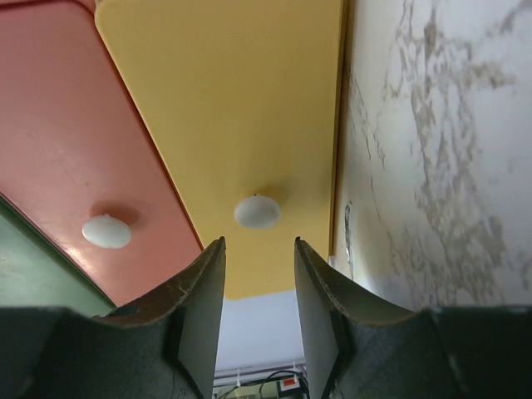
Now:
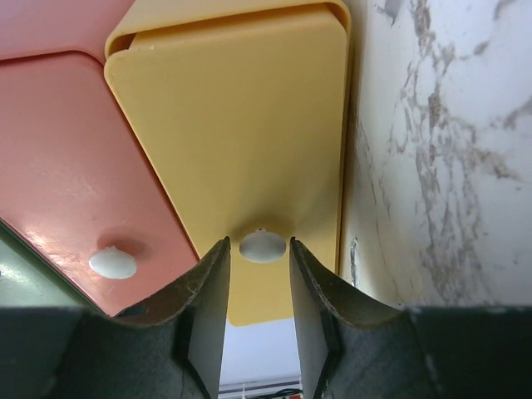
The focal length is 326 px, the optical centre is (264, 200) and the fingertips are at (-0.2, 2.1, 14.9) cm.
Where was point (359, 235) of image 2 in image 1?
[353, 198]
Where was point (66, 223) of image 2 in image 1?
[57, 188]
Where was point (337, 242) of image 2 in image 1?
[331, 209]
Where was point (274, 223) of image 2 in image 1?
[270, 187]
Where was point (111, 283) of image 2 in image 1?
[105, 252]
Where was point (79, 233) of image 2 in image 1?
[71, 199]
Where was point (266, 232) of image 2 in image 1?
[261, 197]
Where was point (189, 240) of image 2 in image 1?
[184, 208]
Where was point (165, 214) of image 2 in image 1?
[159, 179]
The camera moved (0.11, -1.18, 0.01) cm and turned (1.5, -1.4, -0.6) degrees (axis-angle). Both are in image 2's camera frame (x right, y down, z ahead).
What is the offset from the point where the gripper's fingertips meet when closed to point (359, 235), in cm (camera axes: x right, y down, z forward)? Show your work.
In image 1: (353, 198)
Lens distortion: small
With the camera's turn undone = (353, 198) rotated by (-1.5, 1.4, 0.6) degrees = (362, 208)
Shift in y = 208 - 235 = -27 px
Pixels from centre = 208 - 200 = 8 px
Depth = (focal length * move down - pixels from centre * move ahead) / shift = (326 * (-1.18) - 8 * 0.01) / (-27) = (-384.68 - 0.08) / (-27) = -384.76 / (-27) = 14.3 cm
Right of the camera = (x - centre x) * depth / focal length = (359 - 264) * 14.3 / 326 = 4.2 cm
Down from the camera = (y - centre y) * depth / focal length = (235 - 200) * 14.3 / 326 = 1.5 cm
Offset = (right, down, depth) - fingertips = (4.2, 1.5, 14.3) - (-0.2, 2.1, 14.9) = (4.4, -0.6, -0.6) cm
Is that point where the fingertips would close? maybe
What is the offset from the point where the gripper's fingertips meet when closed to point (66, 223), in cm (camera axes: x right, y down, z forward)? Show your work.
In image 1: (57, 188)
Lens distortion: small
With the camera's turn undone = (57, 188) rotated by (-1.5, 1.4, 0.6) degrees = (68, 195)
Shift in y = 195 - 223 = -28 px
Pixels from centre = 195 - 200 = -5 px
Depth = (focal length * move down - pixels from centre * move ahead) / shift = (326 * (-1.18) - (-5) * 0.01) / (-28) = (-384.68 - (-0.05)) / (-28) = -384.63 / (-28) = 13.7 cm
Right of the camera = (x - centre x) * depth / focal length = (66 - 264) * 13.7 / 326 = -8.3 cm
Down from the camera = (y - centre y) * depth / focal length = (223 - 200) * 13.7 / 326 = 1.0 cm
Offset = (right, down, depth) - fingertips = (-8.3, 1.0, 13.7) - (-0.2, 2.1, 14.9) = (-8.1, -1.1, -1.2) cm
Is that point where the fingertips would close? no
